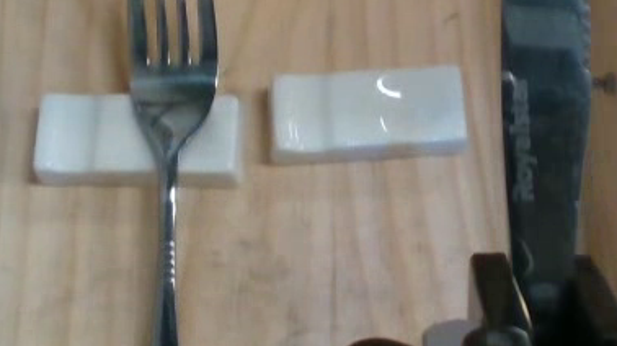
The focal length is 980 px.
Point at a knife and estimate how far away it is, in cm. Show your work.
Pixel: (545, 80)
Opposite edges: (501, 42), (588, 42)
Span in pixels = 588 − 501 = 87 px
Actual span ≈ 1.5 cm
Distance from the camera = focal length × actual span ÷ span in pixels = 980 × 1.5 ÷ 87 = 16.9 cm
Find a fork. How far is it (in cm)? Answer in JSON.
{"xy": [172, 85], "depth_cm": 37.0}
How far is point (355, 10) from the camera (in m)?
0.41
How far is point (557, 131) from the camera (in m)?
0.17
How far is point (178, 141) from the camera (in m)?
0.37
